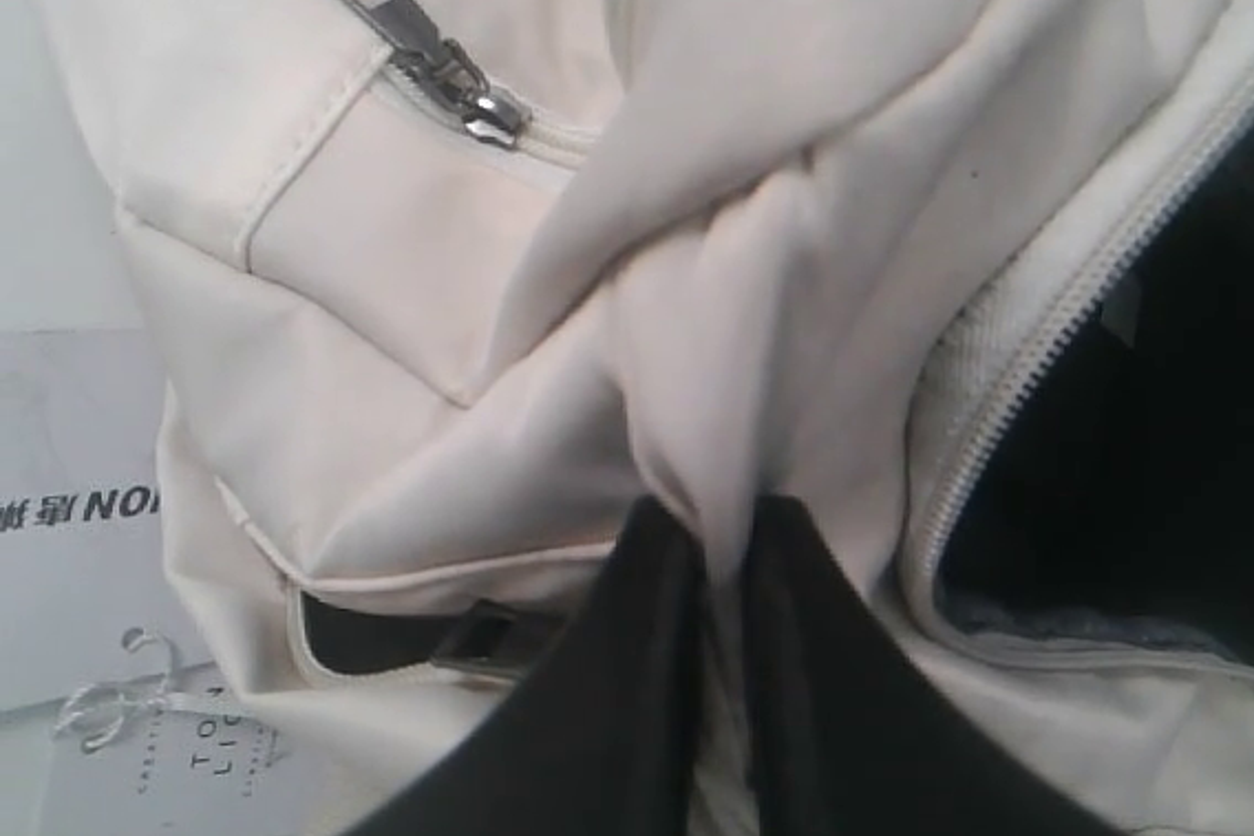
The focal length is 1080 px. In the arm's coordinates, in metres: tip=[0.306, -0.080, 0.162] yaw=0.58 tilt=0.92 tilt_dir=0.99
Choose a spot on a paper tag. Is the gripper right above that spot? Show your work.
Paper tag: at (89, 539)
Going straight down, the gripper lands at: (353, 487)
Gap right in the image: about -0.006 m
Gap up in the image: about -0.020 m
Image right, in the arm's axes = (cos(yaw), sin(yaw)) = (cos(0.58), sin(0.58)) = (0.836, 0.548)
Image up, in the arm's axes = (-sin(yaw), cos(yaw)) = (-0.548, 0.836)
Move = gap right * image right + gap up * image up = -0.006 * (0.836, 0.548) + (-0.020) * (-0.548, 0.836) = (0.006, -0.020) m
New position = tip + move = (0.306, -0.080) + (0.006, -0.020) = (0.312, -0.100) m
Length of the move = sqrt(0.006^2 + (-0.020)^2) = 0.021 m
Lined up (within 0.02 m)? 0.021 >= 0.02, so no
